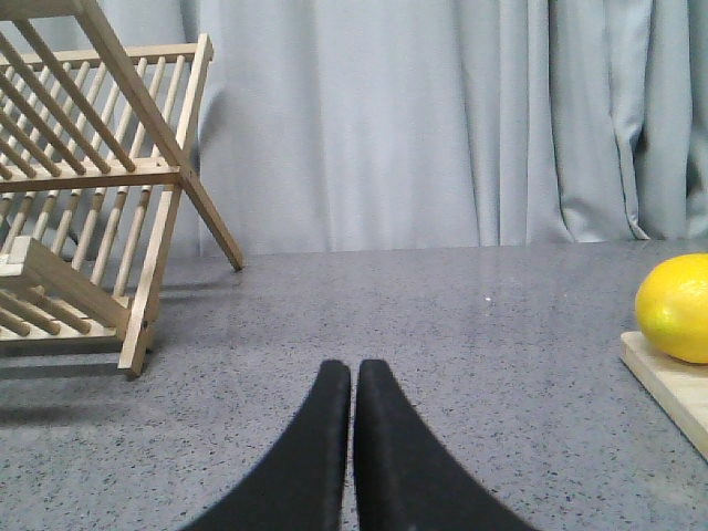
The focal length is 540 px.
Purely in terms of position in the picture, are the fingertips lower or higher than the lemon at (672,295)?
The fingertips are lower in the picture.
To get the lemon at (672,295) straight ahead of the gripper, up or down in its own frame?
Go down.
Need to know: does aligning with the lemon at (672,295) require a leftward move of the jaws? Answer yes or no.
No
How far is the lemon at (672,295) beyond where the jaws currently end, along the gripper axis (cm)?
19.0 cm more.
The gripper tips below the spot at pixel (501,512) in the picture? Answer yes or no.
No.
